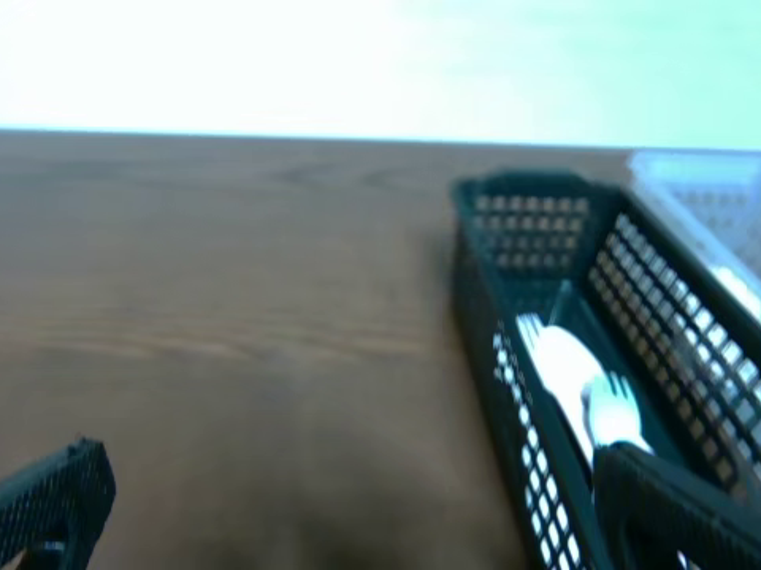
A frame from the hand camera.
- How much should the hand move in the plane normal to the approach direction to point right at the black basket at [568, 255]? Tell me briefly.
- Shift 16.9 centimetres to the right and 7.9 centimetres down.
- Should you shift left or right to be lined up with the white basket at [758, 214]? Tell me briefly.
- Right, I think.
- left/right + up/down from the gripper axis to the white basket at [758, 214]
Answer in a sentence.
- It's 32.0 centimetres to the right and 5.2 centimetres down in the gripper's frame.
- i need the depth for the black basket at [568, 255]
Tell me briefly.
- 39.0 centimetres or so.
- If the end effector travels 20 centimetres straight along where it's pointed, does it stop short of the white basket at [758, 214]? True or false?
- true
